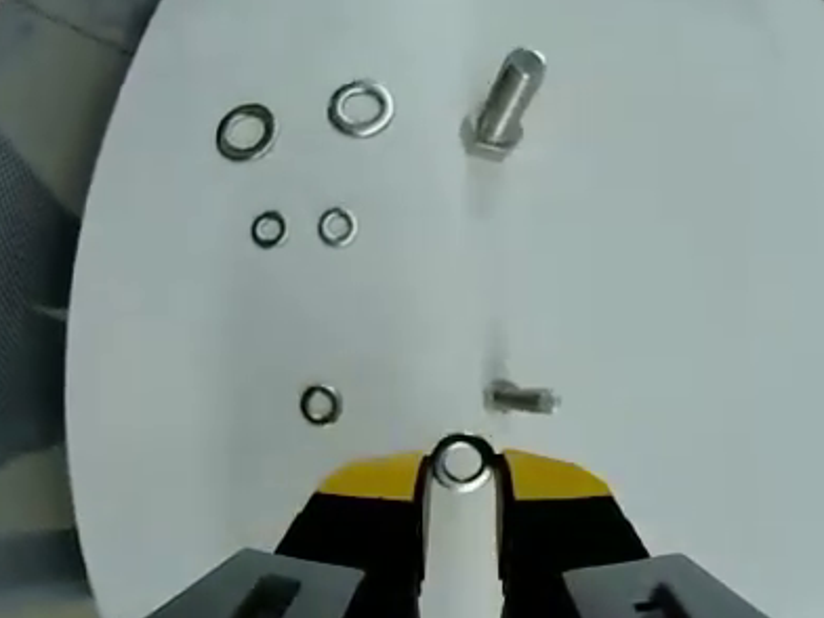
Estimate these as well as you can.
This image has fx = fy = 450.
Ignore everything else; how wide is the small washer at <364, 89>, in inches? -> My estimate is 1.4 inches.
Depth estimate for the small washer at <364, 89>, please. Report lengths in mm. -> I'd estimate 236 millimetres.
